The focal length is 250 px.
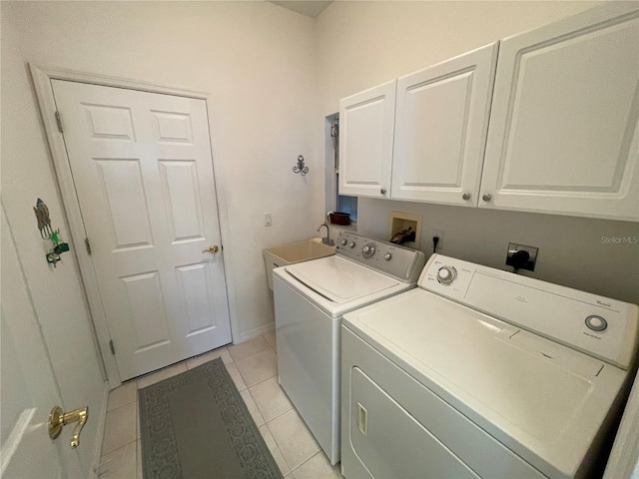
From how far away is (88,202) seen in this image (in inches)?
62.9

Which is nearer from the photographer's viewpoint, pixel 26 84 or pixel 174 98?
pixel 26 84

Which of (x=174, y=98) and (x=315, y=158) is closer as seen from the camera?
(x=174, y=98)

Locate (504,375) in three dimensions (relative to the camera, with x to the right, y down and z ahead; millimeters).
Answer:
(576, 424, 780)

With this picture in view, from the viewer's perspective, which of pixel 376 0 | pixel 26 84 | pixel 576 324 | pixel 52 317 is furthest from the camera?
pixel 376 0

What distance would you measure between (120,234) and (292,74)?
1864 millimetres

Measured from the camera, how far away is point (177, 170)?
6.03ft

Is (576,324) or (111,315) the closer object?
(576,324)

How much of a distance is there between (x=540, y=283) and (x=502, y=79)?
794 mm

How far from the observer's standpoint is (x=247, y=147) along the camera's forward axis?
82.1 inches

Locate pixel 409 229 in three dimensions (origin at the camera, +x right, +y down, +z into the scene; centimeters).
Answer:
(62, -7, 173)

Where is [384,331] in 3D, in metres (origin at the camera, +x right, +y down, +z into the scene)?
(0.26, 0.36, 0.99)

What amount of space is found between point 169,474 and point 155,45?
2553mm

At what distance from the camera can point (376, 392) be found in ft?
3.18

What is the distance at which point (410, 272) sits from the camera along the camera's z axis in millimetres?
1382

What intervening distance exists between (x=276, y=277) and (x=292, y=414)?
3.03ft

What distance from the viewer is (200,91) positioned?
71.4 inches

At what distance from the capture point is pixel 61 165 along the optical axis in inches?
58.4

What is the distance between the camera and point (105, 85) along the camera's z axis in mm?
1537

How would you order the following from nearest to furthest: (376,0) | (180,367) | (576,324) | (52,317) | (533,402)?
(533,402) → (576,324) → (52,317) → (376,0) → (180,367)

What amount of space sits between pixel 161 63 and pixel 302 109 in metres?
1.09

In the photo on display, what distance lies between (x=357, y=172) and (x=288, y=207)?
1013 mm

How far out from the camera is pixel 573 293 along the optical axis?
924 millimetres
